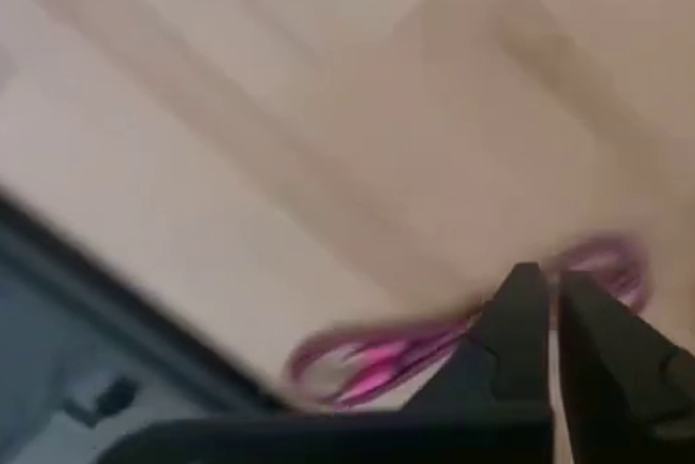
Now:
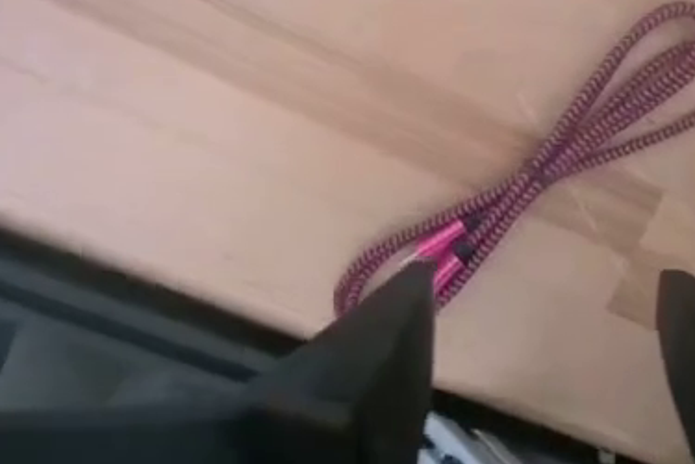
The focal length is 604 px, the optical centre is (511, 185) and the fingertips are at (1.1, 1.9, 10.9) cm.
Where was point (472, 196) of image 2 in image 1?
[415, 323]
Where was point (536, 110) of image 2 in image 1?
[483, 269]
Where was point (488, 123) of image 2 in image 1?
[444, 272]
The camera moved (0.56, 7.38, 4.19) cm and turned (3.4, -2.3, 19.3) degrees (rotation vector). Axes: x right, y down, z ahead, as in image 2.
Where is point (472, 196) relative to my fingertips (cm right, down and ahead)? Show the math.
In image 1: (415, 323)
Lens distortion: small
With the camera's turn undone = (415, 323) rotated by (-3.4, 2.3, -19.3) degrees = (495, 380)
Parallax in y = 380 − 196 = 184 px
Pixels from centre = 380 − 185 = 195 px
Depth = (focal length × move down − pixels from centre × move ahead) ÷ parallax = (604 × 7.38 − 195 × 4.19) ÷ 184 = (4457.52 − 817.05) ÷ 184 = 3640.47 ÷ 184 = 19.8 cm
Right of the camera = (x − centre x) × depth ÷ focal length = (472 − 511) × 19.8 ÷ 604 = -1.3 cm
Down from the camera = (y − centre y) × depth ÷ focal length = (196 − 185) × 19.8 ÷ 604 = 0.4 cm
Offset = (right, down, depth) − fingertips = (-1.3, 0.4, 19.8) − (1.1, 1.9, 10.9) = (-2.4, -1.5, 8.9) cm
Would the fingertips close on that exact spot? no
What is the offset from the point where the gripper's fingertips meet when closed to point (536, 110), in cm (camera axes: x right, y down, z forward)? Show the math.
In image 1: (483, 269)
Lens distortion: small
With the camera's turn undone = (483, 269) rotated by (-3.4, 2.3, -19.3) degrees = (542, 306)
Parallax in y = 306 − 110 = 196 px
Pixels from centre = 306 − 185 = 121 px
Depth = (focal length × move down − pixels from centre × move ahead) ÷ parallax = (604 × 7.38 − 121 × 4.19) ÷ 196 = (4457.52 − 506.99) ÷ 196 = 3950.53 ÷ 196 = 20.2 cm
Right of the camera = (x − centre x) × depth ÷ focal length = (536 − 511) × 20.2 ÷ 604 = 0.8 cm
Down from the camera = (y − centre y) × depth ÷ focal length = (110 − 185) × 20.2 ÷ 604 = -2.5 cm
Offset = (right, down, depth) − fingertips = (0.8, -2.5, 20.2) − (1.1, 1.9, 10.9) = (-0.3, -4.4, 9.3) cm
Would the fingertips close on that exact spot? no
